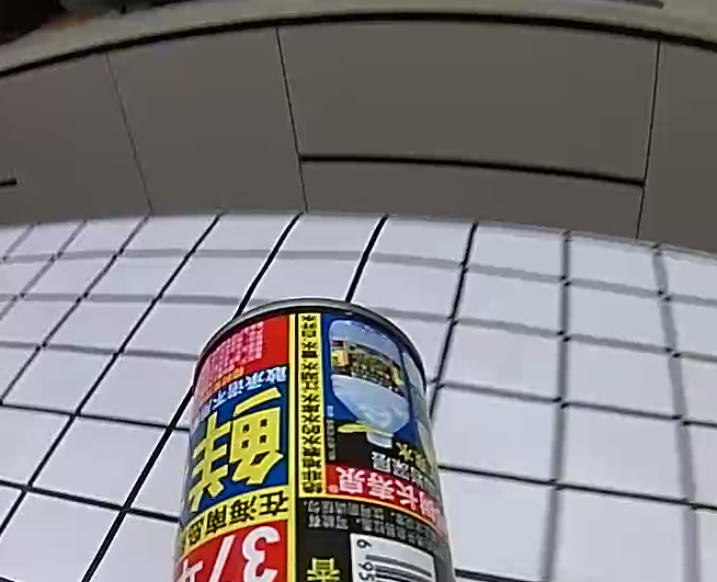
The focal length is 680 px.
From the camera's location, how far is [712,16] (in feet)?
3.77

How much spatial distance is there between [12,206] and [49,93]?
41.1 cm

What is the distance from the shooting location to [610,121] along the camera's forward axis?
1.28 meters

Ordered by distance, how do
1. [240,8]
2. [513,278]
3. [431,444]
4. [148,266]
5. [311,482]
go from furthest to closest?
[240,8] > [148,266] > [513,278] > [431,444] > [311,482]

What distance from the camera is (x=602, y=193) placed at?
4.510 ft

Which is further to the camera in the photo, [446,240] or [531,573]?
[446,240]

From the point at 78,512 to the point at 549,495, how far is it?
0.499 feet

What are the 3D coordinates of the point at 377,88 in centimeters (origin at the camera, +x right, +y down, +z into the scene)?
(4.4, -43.2, 137.5)

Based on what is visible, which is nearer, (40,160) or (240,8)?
(240,8)

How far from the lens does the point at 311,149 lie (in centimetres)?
149.5

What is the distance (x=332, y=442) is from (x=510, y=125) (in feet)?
4.38

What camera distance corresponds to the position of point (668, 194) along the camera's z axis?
1326mm

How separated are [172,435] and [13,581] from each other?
0.07 meters

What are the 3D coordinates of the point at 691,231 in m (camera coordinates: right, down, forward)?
(0.722, -0.168, 1.355)

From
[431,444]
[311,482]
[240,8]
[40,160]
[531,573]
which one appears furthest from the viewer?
[40,160]

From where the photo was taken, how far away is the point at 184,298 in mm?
294

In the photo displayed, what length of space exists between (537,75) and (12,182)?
138.9 centimetres

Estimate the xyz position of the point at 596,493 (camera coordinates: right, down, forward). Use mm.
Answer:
(74, 58, 190)

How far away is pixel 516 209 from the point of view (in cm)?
145.9

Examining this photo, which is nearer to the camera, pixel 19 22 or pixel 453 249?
pixel 453 249

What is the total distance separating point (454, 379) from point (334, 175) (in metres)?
1.32

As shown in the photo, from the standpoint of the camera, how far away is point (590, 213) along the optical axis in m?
1.41

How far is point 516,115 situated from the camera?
1.33 metres
